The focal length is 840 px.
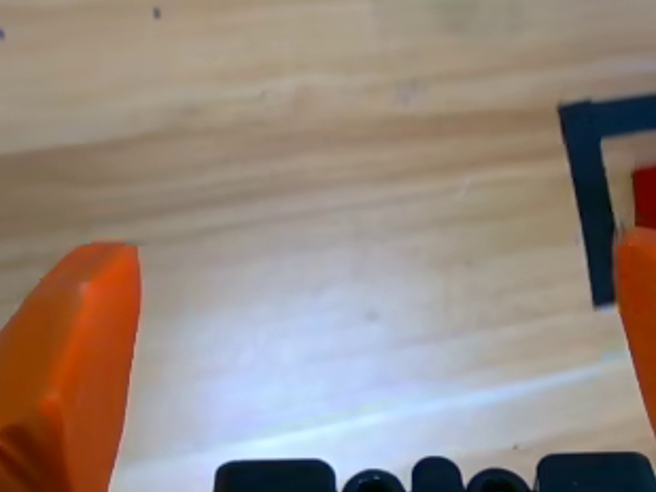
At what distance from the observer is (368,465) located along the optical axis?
14.98 inches

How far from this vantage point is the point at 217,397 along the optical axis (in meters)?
0.37

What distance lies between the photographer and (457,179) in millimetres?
400

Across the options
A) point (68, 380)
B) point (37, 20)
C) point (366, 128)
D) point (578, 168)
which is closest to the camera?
point (68, 380)

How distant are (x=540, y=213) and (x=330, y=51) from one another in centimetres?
12.9

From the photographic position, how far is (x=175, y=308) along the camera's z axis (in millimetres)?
364

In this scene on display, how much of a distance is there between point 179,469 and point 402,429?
10.2 cm

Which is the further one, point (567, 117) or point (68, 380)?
point (567, 117)

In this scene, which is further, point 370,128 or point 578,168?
point 578,168

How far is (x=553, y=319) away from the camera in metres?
0.41

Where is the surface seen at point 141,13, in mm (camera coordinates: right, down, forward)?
(-83, -103, 367)

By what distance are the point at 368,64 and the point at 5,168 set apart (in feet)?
0.55

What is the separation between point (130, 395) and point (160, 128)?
0.12 m

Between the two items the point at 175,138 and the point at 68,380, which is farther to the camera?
the point at 175,138

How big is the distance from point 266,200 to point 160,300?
0.06 meters

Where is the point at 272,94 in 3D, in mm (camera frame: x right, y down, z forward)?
(-25, -70, 380)

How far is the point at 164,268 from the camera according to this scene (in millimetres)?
364

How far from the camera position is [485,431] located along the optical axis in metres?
0.40

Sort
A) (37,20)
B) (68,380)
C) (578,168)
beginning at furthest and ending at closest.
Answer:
(578,168)
(37,20)
(68,380)

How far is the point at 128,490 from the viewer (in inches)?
13.97

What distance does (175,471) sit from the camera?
360 millimetres

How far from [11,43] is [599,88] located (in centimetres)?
28.2

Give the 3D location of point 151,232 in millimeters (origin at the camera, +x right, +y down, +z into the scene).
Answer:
(-76, -6, 363)
